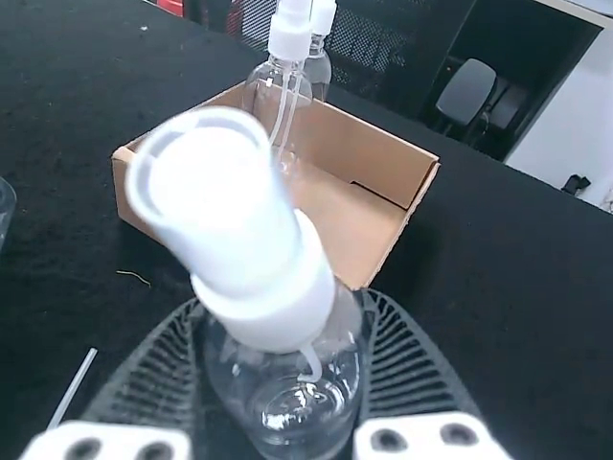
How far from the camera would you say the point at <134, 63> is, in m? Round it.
0.38 m, roughly.
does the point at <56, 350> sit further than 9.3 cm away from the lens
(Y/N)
Y
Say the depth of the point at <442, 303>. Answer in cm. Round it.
It's about 27 cm away.
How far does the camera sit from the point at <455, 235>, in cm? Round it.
32 cm or so.
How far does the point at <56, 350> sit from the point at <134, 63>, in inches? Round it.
Best guess: 11 in.
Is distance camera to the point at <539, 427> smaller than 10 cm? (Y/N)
N
